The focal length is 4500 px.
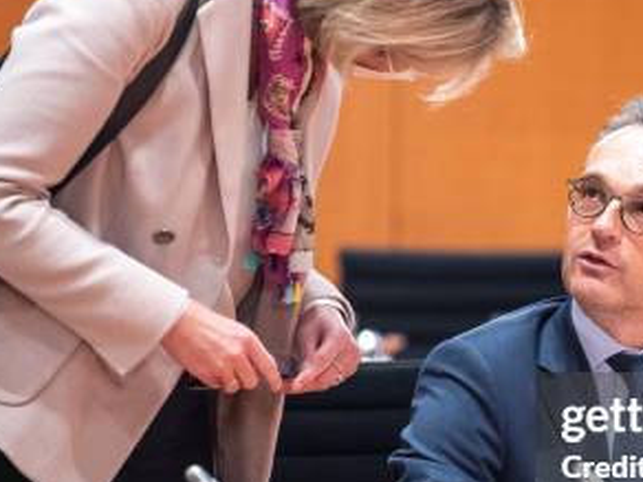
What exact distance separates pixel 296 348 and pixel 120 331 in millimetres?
692

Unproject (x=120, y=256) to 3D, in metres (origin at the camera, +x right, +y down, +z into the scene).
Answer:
(-0.22, 0.02, 5.03)

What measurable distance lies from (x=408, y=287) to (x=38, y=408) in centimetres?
824

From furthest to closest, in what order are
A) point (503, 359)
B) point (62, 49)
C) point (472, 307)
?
1. point (472, 307)
2. point (503, 359)
3. point (62, 49)

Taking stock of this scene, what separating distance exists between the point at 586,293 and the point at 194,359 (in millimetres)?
1325

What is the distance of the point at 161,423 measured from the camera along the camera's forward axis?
5382 millimetres

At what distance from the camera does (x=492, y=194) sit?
1531 cm

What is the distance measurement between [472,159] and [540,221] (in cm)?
33

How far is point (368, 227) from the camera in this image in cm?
1519

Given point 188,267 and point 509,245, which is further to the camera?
point 509,245

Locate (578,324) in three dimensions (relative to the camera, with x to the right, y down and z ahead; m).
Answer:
(0.36, 0.12, 6.31)

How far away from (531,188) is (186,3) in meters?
10.3

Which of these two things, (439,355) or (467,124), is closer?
(439,355)

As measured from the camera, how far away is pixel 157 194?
5205 millimetres

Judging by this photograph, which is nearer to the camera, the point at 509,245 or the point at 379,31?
the point at 379,31

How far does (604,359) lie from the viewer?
245 inches

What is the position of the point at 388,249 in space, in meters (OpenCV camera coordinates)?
(0.21, 0.03, 13.99)

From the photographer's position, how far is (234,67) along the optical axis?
521 cm

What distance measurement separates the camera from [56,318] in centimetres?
508

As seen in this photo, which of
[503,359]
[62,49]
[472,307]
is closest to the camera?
[62,49]

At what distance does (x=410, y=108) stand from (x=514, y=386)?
916 cm

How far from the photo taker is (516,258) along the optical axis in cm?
1349

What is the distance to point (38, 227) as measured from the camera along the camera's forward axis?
4934 millimetres
